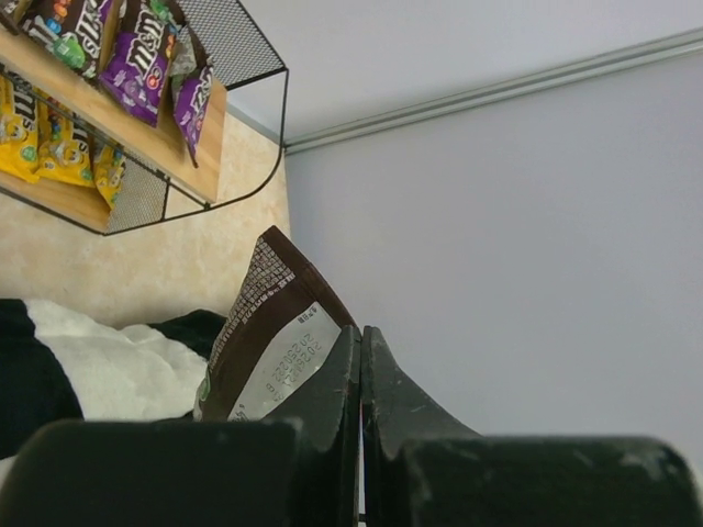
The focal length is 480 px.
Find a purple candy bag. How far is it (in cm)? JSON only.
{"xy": [148, 30], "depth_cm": 41.0}
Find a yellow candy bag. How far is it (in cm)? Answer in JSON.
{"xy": [6, 107], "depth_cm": 43.4}
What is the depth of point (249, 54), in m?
0.51
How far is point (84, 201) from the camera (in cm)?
52.9
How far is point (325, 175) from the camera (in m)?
1.07
